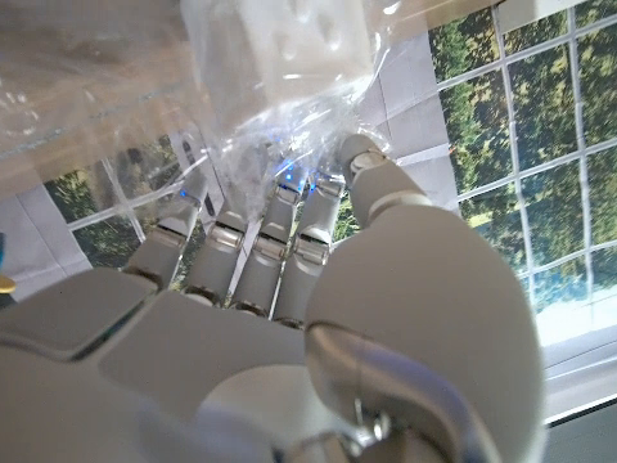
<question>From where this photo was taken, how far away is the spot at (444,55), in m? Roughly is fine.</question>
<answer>About 0.53 m from the camera.</answer>
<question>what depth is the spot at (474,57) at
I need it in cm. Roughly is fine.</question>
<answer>That's 54 cm.</answer>
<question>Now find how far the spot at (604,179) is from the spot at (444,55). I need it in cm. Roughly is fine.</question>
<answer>It comes to 41 cm.</answer>
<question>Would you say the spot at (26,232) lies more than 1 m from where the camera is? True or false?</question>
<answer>False.</answer>
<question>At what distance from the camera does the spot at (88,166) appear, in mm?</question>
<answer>The camera is 471 mm from the spot at (88,166).</answer>
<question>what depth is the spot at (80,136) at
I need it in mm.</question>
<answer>About 267 mm.</answer>
